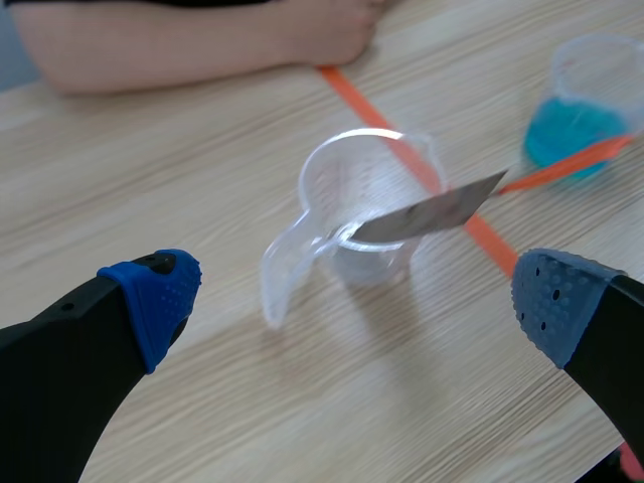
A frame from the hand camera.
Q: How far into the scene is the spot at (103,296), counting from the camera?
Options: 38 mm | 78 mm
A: 78 mm
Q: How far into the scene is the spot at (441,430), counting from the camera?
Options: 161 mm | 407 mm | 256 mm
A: 256 mm
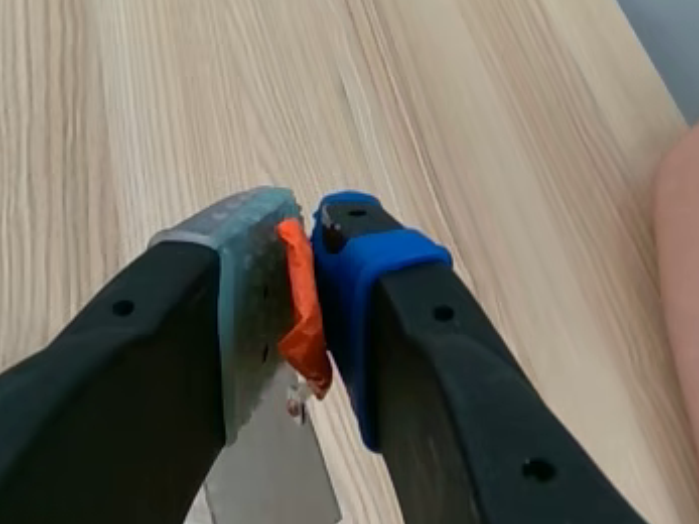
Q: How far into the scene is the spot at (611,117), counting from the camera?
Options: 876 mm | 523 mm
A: 523 mm
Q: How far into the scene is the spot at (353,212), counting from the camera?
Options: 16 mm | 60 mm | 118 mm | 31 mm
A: 118 mm
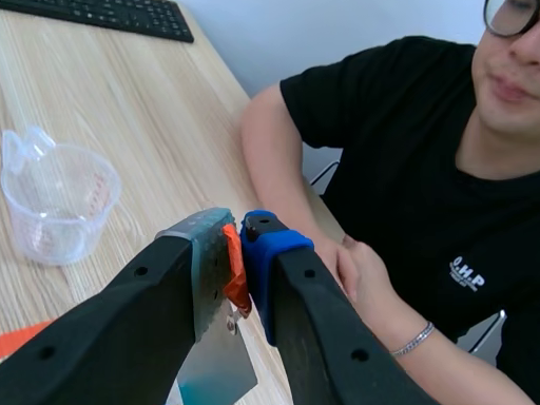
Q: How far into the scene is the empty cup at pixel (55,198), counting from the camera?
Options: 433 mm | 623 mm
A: 433 mm
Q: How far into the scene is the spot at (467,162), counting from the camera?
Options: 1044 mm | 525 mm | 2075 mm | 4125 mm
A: 525 mm
